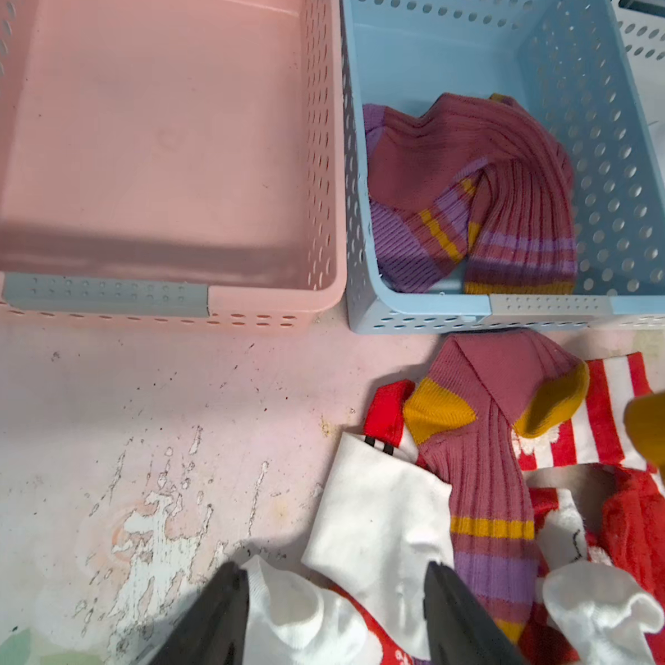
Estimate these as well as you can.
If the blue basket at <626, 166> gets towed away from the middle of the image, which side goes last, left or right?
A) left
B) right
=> A
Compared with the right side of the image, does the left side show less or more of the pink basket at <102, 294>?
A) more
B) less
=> A
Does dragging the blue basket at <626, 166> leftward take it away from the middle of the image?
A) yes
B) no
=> B
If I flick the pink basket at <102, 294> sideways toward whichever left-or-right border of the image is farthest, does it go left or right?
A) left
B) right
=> B
